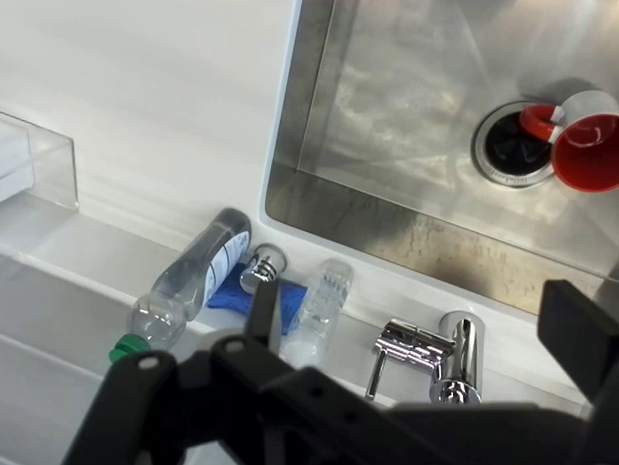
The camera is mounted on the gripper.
Operator: i need the depth for point (136, 78)
(in inches)
Robot: 21.6 inches
Operator: What's the depth to the sink at (416, 127) in inches?
Robot: 25.8 inches
Operator: How much further away from here is point (168, 223) than the cup at (598, 154) in inches?
Robot: 3.3 inches
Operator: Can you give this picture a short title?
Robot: Red and white mug in a sink
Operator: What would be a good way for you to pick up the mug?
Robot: Grip it gently by its handle or rim
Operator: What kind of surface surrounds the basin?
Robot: A smooth white countertop
